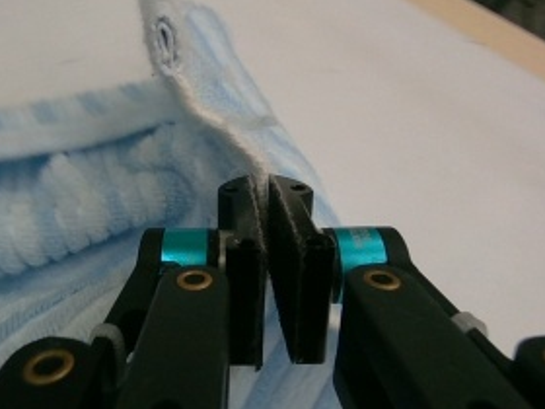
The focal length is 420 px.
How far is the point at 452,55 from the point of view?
24.8 cm

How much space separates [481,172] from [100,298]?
17.0 cm

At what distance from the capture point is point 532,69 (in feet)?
0.831

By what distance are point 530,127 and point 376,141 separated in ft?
0.269

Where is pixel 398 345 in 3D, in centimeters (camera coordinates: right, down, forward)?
(1.7, 1.9, 6.0)

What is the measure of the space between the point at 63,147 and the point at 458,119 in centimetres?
18.5

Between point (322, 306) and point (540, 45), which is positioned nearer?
point (322, 306)

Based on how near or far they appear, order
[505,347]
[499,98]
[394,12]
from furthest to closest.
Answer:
[394,12] → [499,98] → [505,347]

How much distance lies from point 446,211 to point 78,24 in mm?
203

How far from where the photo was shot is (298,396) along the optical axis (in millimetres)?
111

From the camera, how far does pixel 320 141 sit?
0.641ft

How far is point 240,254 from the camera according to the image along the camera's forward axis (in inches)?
3.08

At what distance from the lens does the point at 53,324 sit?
11.4cm

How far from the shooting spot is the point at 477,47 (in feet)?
0.842

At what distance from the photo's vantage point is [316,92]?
0.700 ft

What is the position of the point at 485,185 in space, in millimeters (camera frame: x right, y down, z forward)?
(92, -8, 197)

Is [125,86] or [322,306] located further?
[125,86]
